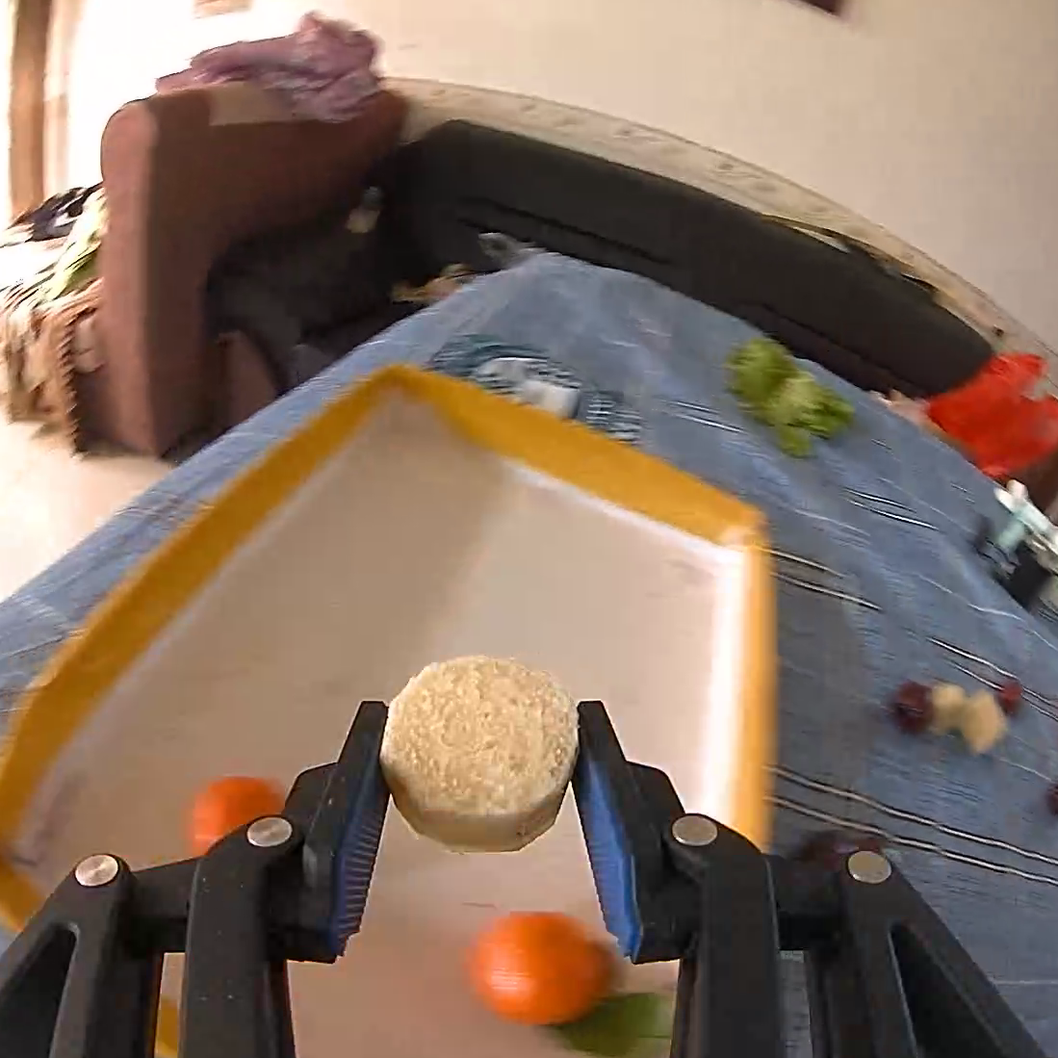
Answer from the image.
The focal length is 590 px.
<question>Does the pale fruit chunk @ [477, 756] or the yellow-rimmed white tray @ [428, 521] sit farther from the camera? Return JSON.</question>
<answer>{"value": "yellow-rimmed white tray"}</answer>
